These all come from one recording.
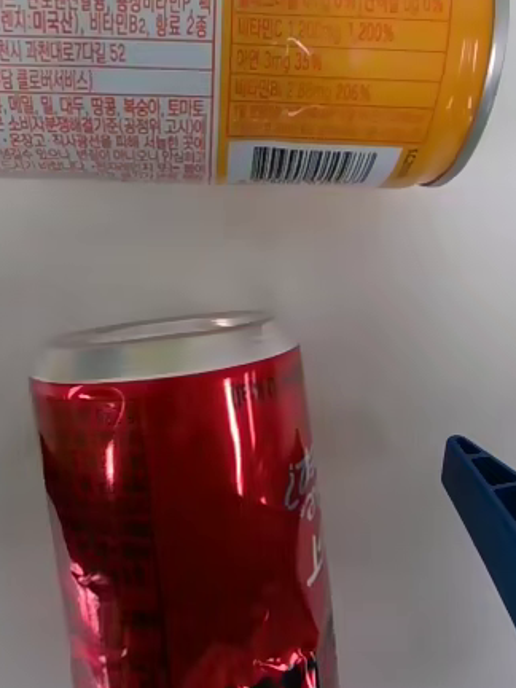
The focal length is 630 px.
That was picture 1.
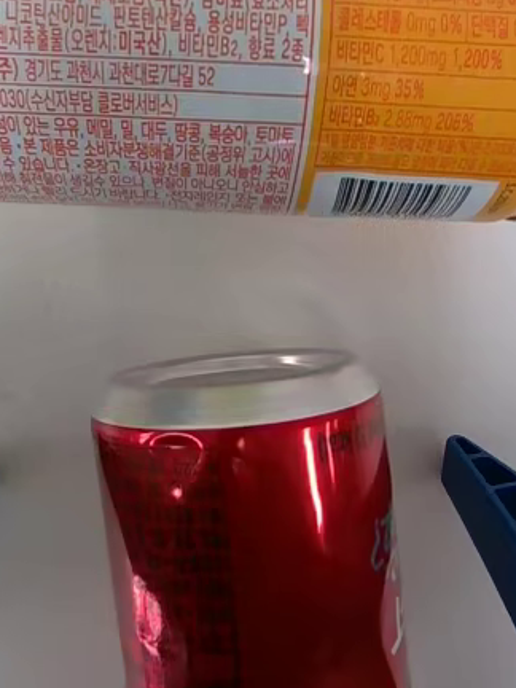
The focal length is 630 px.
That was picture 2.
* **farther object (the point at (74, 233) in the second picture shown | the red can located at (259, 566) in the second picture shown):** the point at (74, 233) in the second picture shown
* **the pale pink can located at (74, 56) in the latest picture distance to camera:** 8.6 cm
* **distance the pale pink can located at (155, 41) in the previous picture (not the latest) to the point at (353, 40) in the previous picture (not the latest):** 3.1 cm
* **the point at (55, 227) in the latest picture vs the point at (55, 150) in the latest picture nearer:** the point at (55, 150) in the latest picture
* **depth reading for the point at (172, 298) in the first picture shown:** 14.9 cm
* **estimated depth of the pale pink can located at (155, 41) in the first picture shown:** 9.2 cm
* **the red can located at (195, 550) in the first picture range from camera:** 10.4 cm
